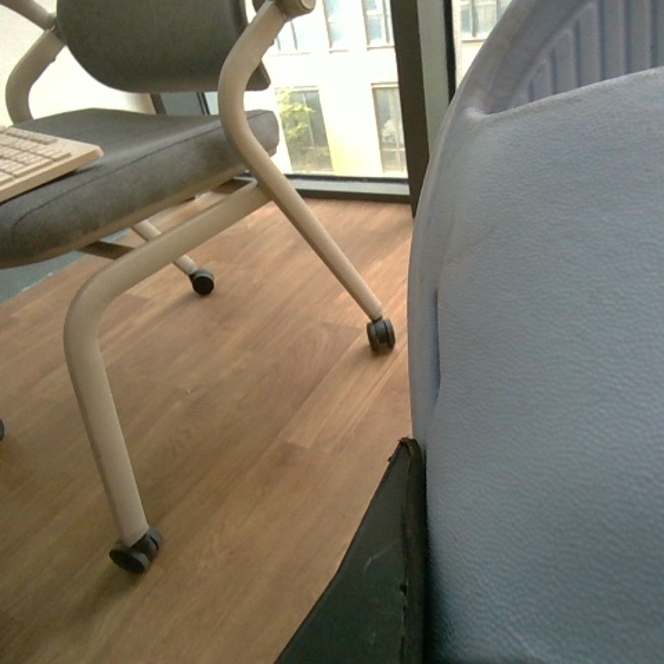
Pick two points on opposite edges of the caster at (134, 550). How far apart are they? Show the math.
Physical size ≈ 6.4 cm
Edges: (123, 569), (149, 527)
Size in the image = √((149 − 123)² + (569 − 527)²) = 49 px
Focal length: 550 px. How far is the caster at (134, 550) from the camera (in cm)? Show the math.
Distance = focal length × physical size ÷ size in the image = 550 × 6.4 ÷ 49 = 71.8 cm
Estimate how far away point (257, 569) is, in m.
0.68
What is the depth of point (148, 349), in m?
1.13
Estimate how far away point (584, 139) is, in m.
0.07
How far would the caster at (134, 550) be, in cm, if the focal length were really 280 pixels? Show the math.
Distance = focal length × physical size ÷ size in the image = 280 × 6.4 ÷ 49 = 36.6 cm
